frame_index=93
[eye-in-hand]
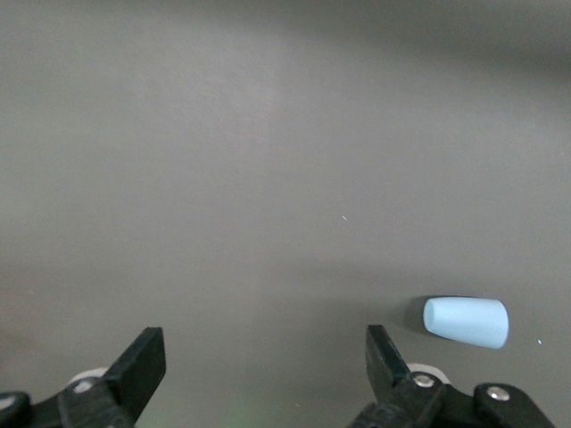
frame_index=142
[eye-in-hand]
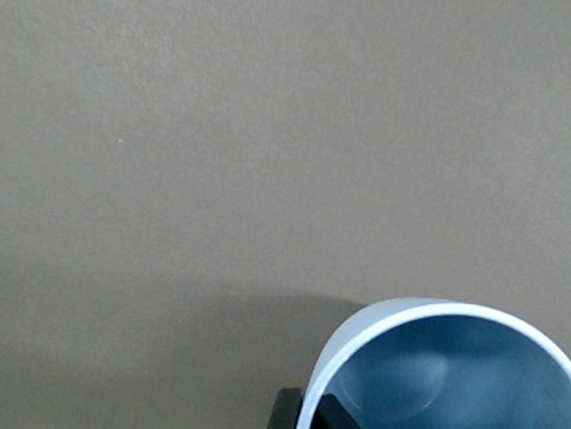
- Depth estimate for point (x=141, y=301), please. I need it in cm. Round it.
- It's 25 centimetres away.
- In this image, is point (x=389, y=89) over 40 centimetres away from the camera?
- No
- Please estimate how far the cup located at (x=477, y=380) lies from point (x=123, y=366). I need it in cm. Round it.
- Best guess: 16 centimetres.
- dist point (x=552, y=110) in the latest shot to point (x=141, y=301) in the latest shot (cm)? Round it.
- I get 22 centimetres.
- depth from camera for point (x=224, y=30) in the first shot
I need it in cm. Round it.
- Close to 53 centimetres.
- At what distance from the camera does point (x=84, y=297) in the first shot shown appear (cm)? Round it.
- I'd say 59 centimetres.
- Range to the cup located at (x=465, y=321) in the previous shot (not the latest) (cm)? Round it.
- The camera is 53 centimetres from the cup located at (x=465, y=321) in the previous shot (not the latest).
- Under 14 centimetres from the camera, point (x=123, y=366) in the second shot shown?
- No
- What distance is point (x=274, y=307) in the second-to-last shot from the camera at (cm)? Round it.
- Close to 59 centimetres.
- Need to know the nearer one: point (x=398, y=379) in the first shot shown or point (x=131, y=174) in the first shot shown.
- Going with point (x=398, y=379) in the first shot shown.
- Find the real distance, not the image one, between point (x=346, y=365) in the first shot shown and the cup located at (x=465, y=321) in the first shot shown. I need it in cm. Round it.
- They're about 21 centimetres apart.
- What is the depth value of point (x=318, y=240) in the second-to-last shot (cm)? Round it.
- Approximately 57 centimetres.
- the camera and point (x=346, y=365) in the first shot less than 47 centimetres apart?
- No
